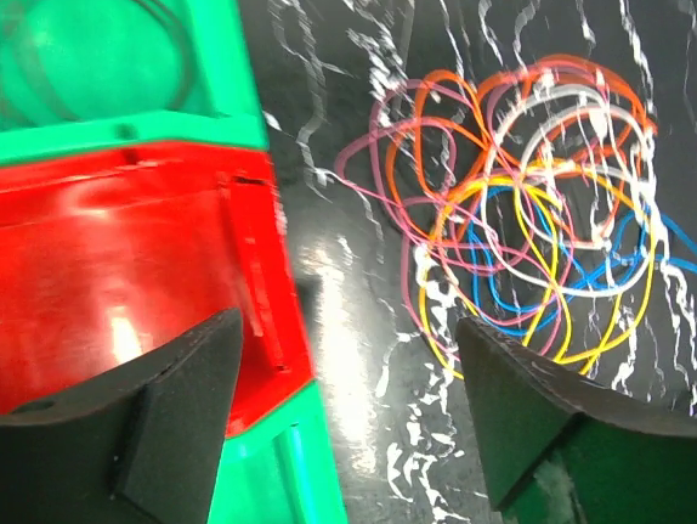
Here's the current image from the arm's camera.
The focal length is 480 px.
How far off is the red bin at (103, 259) from whoever took this picture in cm? Don't guess: give "missing" if it isn't shown. Answer: 25.0 cm
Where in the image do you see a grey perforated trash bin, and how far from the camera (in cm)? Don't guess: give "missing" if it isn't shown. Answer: missing
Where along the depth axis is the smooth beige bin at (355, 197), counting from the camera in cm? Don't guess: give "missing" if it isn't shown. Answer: missing
